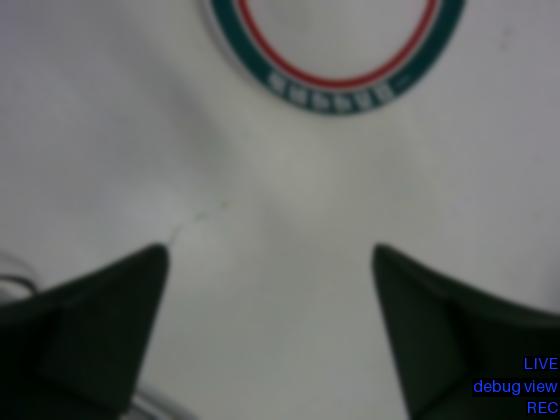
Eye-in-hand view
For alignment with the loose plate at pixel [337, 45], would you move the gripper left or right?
right
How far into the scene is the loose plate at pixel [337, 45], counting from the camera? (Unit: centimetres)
25.6 cm
